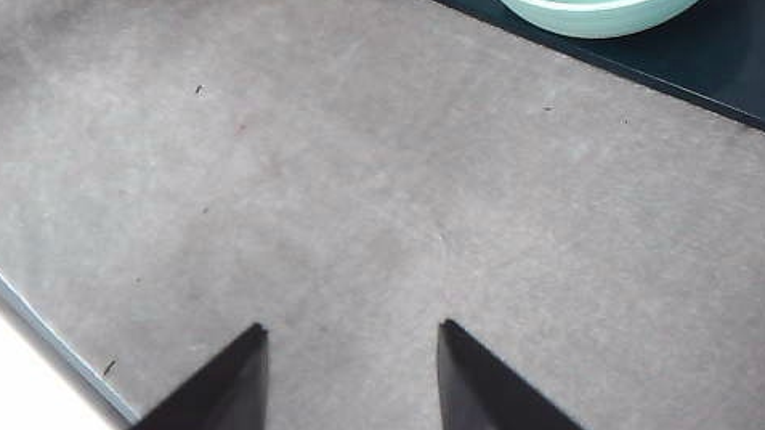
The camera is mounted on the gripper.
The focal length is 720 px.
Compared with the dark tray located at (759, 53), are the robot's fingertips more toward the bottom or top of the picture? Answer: bottom
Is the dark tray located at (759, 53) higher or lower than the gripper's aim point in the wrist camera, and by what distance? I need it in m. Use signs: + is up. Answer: 0.009
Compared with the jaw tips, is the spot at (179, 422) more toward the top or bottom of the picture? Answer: bottom
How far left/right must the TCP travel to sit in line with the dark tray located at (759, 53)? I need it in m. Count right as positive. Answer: 0.169
